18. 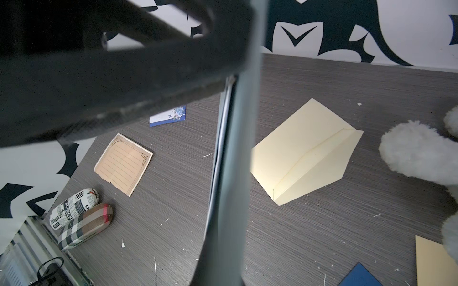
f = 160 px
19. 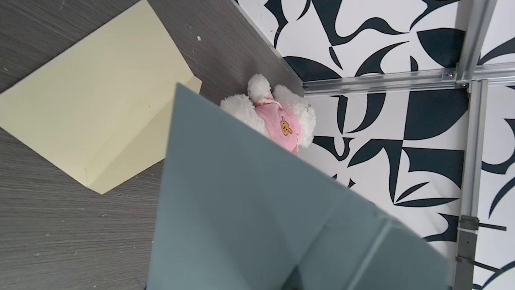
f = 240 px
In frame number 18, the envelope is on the right.
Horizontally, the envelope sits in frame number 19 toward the left.
